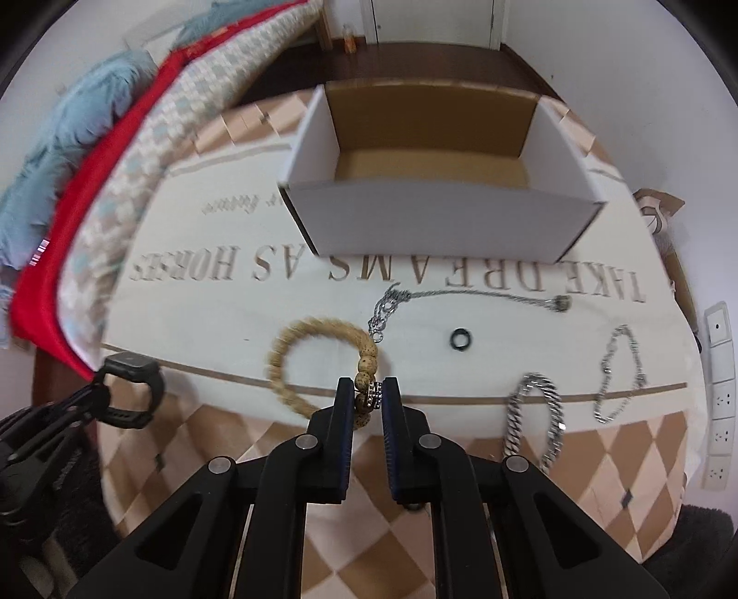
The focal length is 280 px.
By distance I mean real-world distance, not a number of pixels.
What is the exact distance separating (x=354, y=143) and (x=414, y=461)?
0.813ft

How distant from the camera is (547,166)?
6.43 inches

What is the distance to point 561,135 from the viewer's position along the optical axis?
13.3cm

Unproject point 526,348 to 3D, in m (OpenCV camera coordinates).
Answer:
(0.102, 0.022, 0.160)

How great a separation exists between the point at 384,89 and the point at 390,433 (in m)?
0.229

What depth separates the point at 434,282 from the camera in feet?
0.598

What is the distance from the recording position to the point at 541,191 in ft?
0.374

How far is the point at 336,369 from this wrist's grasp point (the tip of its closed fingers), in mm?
45

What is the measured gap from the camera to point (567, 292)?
0.167 m

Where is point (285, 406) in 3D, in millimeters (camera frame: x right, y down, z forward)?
(-51, 58, 166)

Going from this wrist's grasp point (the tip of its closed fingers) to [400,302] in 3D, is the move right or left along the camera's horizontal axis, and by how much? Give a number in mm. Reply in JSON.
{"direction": "right", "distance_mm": 20}

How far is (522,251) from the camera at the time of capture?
168mm

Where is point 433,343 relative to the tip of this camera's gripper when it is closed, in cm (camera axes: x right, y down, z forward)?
(3.9, -1.8, 3.9)

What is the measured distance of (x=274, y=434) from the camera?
16.0 centimetres

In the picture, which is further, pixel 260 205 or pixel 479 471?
pixel 260 205

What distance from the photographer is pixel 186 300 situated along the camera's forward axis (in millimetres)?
202

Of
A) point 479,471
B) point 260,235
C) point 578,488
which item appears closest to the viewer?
point 479,471

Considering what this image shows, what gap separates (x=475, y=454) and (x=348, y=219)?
0.511ft

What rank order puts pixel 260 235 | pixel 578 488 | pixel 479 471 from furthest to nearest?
pixel 260 235 → pixel 578 488 → pixel 479 471

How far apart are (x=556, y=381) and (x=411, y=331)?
0.335ft

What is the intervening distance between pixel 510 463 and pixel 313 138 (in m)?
0.201

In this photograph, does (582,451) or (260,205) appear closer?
(582,451)

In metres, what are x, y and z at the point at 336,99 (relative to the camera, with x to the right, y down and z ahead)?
(-0.024, -0.171, 0.180)

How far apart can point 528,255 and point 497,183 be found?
7.6 centimetres

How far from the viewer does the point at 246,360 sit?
0.587 ft

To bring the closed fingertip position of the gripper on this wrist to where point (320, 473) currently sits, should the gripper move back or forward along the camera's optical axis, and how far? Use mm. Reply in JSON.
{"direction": "back", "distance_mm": 63}

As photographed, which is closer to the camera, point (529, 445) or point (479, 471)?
point (479, 471)
